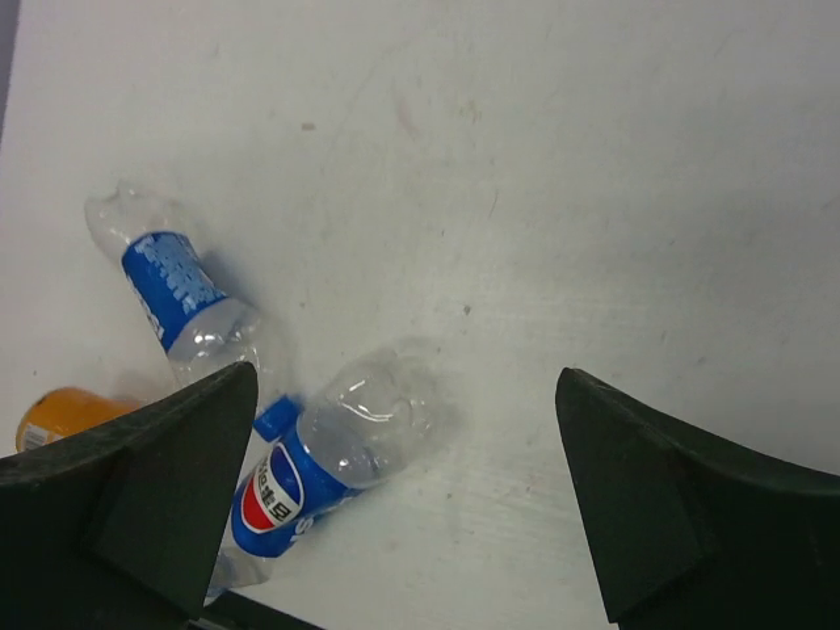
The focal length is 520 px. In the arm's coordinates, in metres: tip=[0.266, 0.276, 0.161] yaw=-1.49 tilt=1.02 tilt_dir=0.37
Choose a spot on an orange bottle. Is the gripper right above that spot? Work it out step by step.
Orange bottle: at (66, 412)
Going straight down, the gripper lands at: (533, 368)
Error right in the picture: about -0.323 m
Error up in the picture: about -0.034 m
Picture right, in the arm's axes = (cos(yaw), sin(yaw)) = (cos(-1.49), sin(-1.49)) = (0.081, -0.997)
Picture up, in the arm's axes = (-sin(yaw), cos(yaw)) = (0.997, 0.081)
Move = error right * picture right + error up * picture up = -0.323 * (0.081, -0.997) + (-0.034) * (0.997, 0.081) = (-0.060, 0.319) m
Target = tip + move = (0.266, 0.276) + (-0.060, 0.319) = (0.206, 0.595) m
Length of the move = sqrt((-0.060)^2 + 0.319^2) = 0.325 m
Lined up (within 0.02 m)? 0.325 >= 0.02, so no
